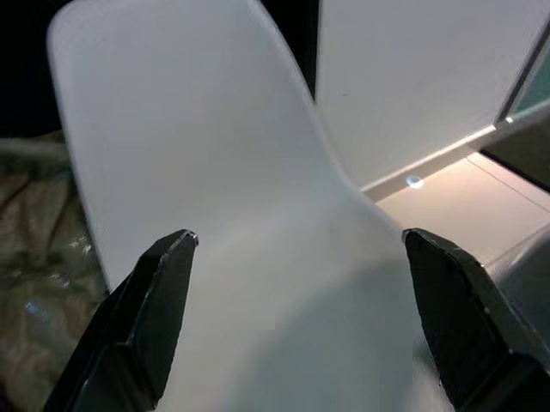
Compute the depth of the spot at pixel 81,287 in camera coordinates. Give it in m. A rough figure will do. 0.55 meters
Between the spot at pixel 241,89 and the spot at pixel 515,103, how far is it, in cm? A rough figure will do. 129 centimeters
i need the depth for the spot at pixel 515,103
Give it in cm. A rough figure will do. 132 centimeters
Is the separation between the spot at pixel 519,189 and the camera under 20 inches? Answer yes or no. no
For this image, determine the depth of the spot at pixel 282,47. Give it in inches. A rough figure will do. 19 inches
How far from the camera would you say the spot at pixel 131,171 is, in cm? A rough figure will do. 46 centimeters
